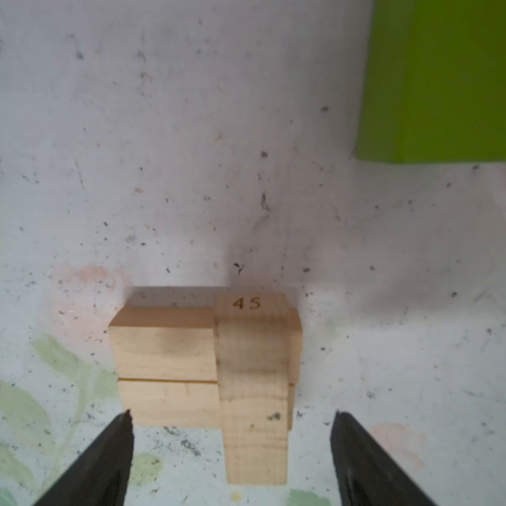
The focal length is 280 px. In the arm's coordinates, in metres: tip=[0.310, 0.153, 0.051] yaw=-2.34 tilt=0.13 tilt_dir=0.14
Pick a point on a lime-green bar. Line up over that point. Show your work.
Lime-green bar: pixel (458, 55)
Spot straight below the gripper: (232, 409)
Error right in the picture ≈ 0.048 m
Error up in the picture ≈ 0.100 m
Picture right, in the arm's axes = (cos(yaw), sin(yaw)) = (cos(-2.34), sin(-2.34)) = (-0.696, -0.718)
Picture up, in the arm's axes = (-sin(yaw), cos(yaw)) = (0.718, -0.696)
Move = error right × picture right + error up × picture up = 0.048 × (-0.696, -0.718) + 0.100 × (0.718, -0.696) = (0.038, -0.104) m
New position = tip + move = (0.310, 0.153) + (0.038, -0.104) = (0.348, 0.049) m
Distance to move = √(0.038² + (-0.104)²) = 0.111 m
Already lined up (within 0.02 m)? 0.111 ≥ 0.02, so no
